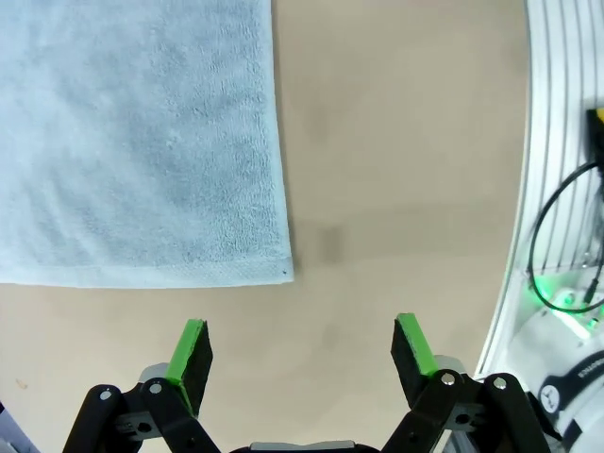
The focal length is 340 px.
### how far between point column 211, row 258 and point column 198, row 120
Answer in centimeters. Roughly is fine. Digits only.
9

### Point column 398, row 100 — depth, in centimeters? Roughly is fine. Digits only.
18

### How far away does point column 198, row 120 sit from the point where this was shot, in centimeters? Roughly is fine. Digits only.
18

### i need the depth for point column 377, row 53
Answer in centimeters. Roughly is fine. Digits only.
17

